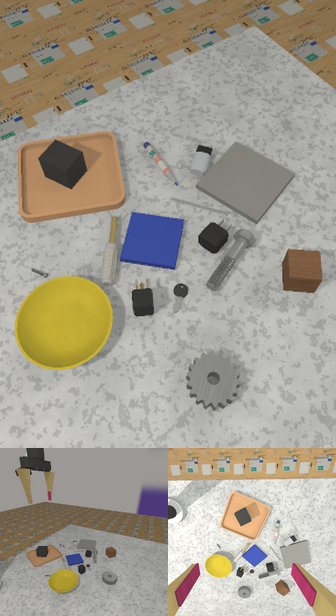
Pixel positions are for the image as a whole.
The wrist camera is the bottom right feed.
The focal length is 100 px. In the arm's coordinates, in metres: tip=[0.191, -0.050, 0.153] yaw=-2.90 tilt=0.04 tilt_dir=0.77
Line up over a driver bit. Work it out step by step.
Driver bit: pixel (275, 553)
Where the gripper would land: (248, 522)
Error right in the picture: about 0.111 m
Error up in the picture: about -0.139 m
Picture right, in the arm's axes = (cos(yaw), sin(yaw)) = (cos(-2.90), sin(-2.90)) = (-0.971, -0.239)
Picture up, in the arm's axes = (-sin(yaw), cos(yaw)) = (0.239, -0.971)
Move = error right * picture right + error up * picture up = 0.111 * (-0.971, -0.239) + (-0.139) * (0.239, -0.971) = (-0.141, 0.108) m
Target = tip + move = (0.191, -0.050) + (-0.141, 0.108) = (0.050, 0.058) m
Length of the move = sqrt((-0.141)^2 + 0.108^2) = 0.178 m
Lined up already (within 0.02 m)? 0.178 >= 0.02, so no
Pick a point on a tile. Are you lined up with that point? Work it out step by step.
Tile: pixel (254, 556)
Where the gripper would land: (248, 522)
Error right in the picture: about 0.026 m
Error up in the picture: about -0.148 m
Picture right, in the arm's axes = (cos(yaw), sin(yaw)) = (cos(-2.90), sin(-2.90)) = (-0.971, -0.239)
Picture up, in the arm's axes = (-sin(yaw), cos(yaw)) = (0.239, -0.971)
Move = error right * picture right + error up * picture up = 0.026 * (-0.971, -0.239) + (-0.148) * (0.239, -0.971) = (-0.061, 0.137) m
Target = tip + move = (0.191, -0.050) + (-0.061, 0.137) = (0.130, 0.087) m
Length of the move = sqrt((-0.061)^2 + 0.137^2) = 0.150 m
Lined up (within 0.02 m)? 0.150 >= 0.02, so no
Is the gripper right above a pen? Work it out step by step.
Pen: pixel (277, 530)
Where the gripper would land: (248, 522)
Error right in the picture: about 0.107 m
Error up in the picture: about -0.039 m
Picture right, in the arm's axes = (cos(yaw), sin(yaw)) = (cos(-2.90), sin(-2.90)) = (-0.971, -0.239)
Picture up, in the arm's axes = (-sin(yaw), cos(yaw)) = (0.239, -0.971)
Move = error right * picture right + error up * picture up = 0.107 * (-0.971, -0.239) + (-0.039) * (0.239, -0.971) = (-0.113, 0.012) m
Target = tip + move = (0.191, -0.050) + (-0.113, 0.012) = (0.078, -0.038) m
Length of the move = sqrt((-0.113)^2 + 0.012^2) = 0.114 m
Lined up (within 0.02 m)? 0.114 >= 0.02, so no
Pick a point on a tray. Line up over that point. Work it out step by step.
Tray: pixel (254, 511)
Where the gripper would land: (248, 522)
Error right in the picture: about 0.021 m
Error up in the picture: about 0.030 m
Picture right, in the arm's axes = (cos(yaw), sin(yaw)) = (cos(-2.90), sin(-2.90)) = (-0.971, -0.239)
Picture up, in the arm's axes = (-sin(yaw), cos(yaw)) = (0.239, -0.971)
Move = error right * picture right + error up * picture up = 0.021 * (-0.971, -0.239) + 0.030 * (0.239, -0.971) = (-0.013, -0.034) m
Target = tip + move = (0.191, -0.050) + (-0.013, -0.034) = (0.178, -0.084) m
Length of the move = sqrt((-0.013)^2 + (-0.034)^2) = 0.036 m
Lined up already (within 0.02 m)? 0.036 >= 0.02, so no
